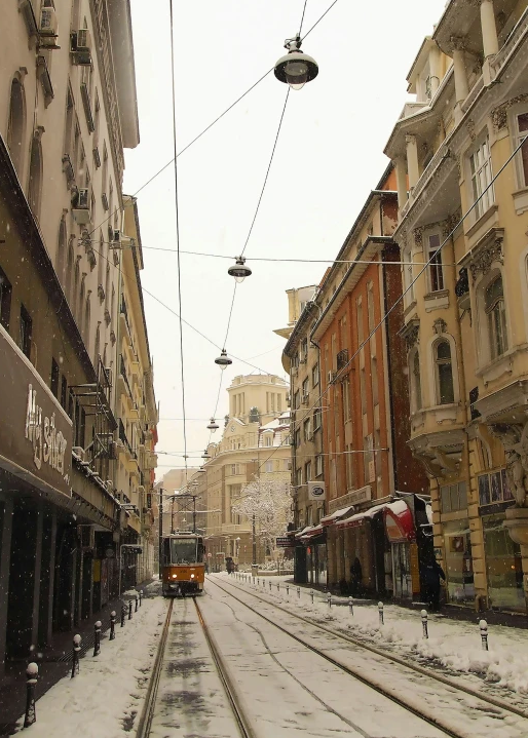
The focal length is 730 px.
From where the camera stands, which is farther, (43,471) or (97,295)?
(97,295)

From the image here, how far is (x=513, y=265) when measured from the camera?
1738cm

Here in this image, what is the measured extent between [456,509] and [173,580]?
2023 cm

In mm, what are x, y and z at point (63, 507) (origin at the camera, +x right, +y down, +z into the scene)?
(-3820, 2638, 13915)

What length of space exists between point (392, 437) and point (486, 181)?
504 inches

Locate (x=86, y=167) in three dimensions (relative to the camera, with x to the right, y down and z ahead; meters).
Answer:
(-5.09, -5.79, 21.00)

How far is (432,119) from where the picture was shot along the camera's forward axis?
24883mm

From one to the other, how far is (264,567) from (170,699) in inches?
2491

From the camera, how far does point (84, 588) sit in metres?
25.1

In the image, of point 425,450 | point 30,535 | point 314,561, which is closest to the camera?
point 30,535

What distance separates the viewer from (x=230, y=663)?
1358cm

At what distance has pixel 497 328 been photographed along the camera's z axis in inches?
752

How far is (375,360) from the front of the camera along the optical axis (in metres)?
32.6

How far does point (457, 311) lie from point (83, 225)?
38.5 ft

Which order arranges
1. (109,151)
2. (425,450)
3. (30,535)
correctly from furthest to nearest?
(109,151) > (425,450) > (30,535)

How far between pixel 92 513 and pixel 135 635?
331cm

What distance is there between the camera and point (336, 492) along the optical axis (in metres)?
39.9

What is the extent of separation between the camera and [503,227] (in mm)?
17905

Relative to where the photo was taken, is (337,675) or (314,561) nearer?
(337,675)

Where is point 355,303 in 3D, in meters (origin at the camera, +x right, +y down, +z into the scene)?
(4.57, -3.27, 36.34)

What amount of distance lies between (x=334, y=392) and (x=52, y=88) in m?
27.8

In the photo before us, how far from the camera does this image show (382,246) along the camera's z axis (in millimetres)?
31387

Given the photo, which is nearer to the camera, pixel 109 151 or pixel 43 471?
pixel 43 471
